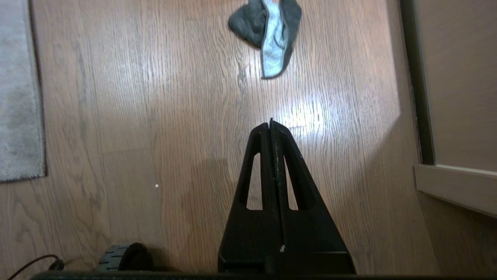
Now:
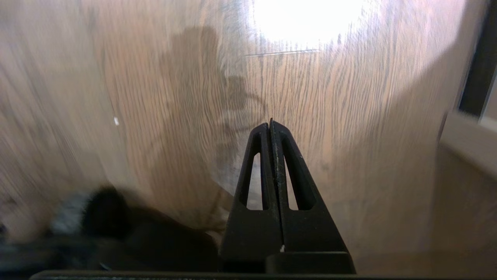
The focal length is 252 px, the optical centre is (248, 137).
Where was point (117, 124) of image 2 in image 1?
[157, 187]
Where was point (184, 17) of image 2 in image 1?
[213, 110]
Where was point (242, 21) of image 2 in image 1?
[251, 110]
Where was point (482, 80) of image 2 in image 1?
[427, 137]
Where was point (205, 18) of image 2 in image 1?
[226, 110]
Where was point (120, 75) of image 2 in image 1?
[165, 150]
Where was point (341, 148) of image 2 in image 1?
[337, 201]
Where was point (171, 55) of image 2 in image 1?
[202, 135]
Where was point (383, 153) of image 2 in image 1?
[373, 204]
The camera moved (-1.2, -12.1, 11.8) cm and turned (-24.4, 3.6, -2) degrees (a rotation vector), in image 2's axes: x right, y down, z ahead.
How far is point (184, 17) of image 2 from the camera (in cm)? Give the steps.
Same point in image 1: (213, 110)
Lens distortion: small
Corrected for the turn = (213, 110) rotated by (24.4, -3.6, 2) degrees = (193, -15)
Disparity in y = -15 − 17 = -32 px
Pixels from centre = -15 − 137 = -152 px
Depth = (focal length × move down − pixels from centre × move ahead) / disparity = (252 × (-12.1) − (-152) × 11.8) / (-32) = (-3049.2 − (-1793.6)) / (-32) = -1255.6 / (-32) = 39.2 cm
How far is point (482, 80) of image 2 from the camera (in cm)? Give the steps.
Same point in image 1: (427, 137)
Lens distortion: small
Corrected for the turn = (427, 137) rotated by (24.4, -3.6, 2) degrees = (420, 32)
Disparity in x = 420 − 482 = -62 px
Pixels from centre = 420 − 248 = 172 px
Depth = (focal length × move right − pixels from centre × move ahead) / disparity = (252 × (-1.2) − 172 × 11.8) / (-62) = (-302.4 − 2029.6) / (-62) = -2332 / (-62) = 37.6 cm
